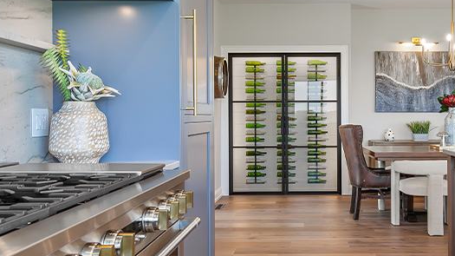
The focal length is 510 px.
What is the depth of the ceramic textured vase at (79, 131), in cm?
209.2
